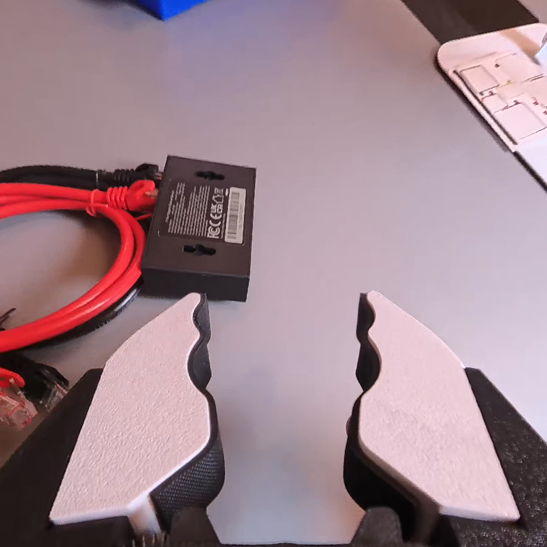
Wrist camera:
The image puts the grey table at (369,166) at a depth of 277 millimeters.
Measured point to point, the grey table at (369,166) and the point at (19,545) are 276 millimeters apart.
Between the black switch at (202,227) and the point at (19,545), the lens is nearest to the point at (19,545).
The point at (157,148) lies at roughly 265 millimeters from the camera.
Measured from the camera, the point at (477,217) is 263 millimeters away.
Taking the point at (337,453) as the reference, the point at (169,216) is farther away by 27 millimeters.
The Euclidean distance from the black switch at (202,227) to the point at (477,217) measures 194 millimeters.
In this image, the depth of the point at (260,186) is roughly 257 millimeters.
